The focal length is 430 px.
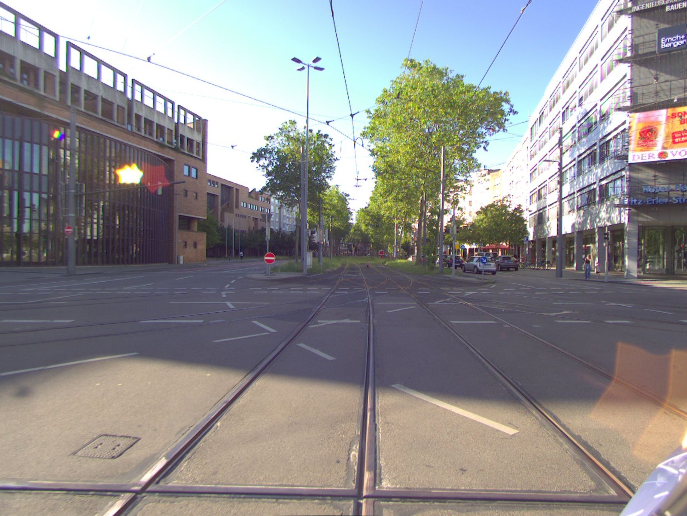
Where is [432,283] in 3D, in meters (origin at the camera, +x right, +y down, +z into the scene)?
(4.34, 1.19, 21.10)

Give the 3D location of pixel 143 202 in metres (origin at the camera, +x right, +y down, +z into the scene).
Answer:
(-20.93, -5.57, 43.86)

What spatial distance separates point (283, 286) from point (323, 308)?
278 inches

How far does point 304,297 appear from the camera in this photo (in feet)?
46.2

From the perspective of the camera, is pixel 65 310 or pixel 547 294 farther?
pixel 547 294

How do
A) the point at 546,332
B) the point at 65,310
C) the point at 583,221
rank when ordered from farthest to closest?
1. the point at 583,221
2. the point at 65,310
3. the point at 546,332

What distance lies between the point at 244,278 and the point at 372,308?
12454mm

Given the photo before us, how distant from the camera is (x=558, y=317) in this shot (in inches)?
416

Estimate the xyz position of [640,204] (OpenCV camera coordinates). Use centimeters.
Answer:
(2044, -359, 3005)

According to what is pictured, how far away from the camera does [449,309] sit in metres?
11.7

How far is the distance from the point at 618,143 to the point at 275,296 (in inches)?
1253

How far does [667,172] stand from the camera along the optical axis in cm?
2943

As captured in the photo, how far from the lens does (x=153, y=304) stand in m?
11.4

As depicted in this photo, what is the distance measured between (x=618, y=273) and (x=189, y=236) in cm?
4817

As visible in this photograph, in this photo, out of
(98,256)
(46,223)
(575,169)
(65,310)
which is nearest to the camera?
(65,310)

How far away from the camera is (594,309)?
12.2m

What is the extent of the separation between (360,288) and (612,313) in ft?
29.2

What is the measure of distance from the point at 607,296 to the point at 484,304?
6102 mm

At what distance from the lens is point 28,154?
107 feet

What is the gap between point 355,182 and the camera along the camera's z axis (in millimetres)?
25505

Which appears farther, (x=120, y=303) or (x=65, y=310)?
(x=120, y=303)

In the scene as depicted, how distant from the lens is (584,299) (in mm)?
14923
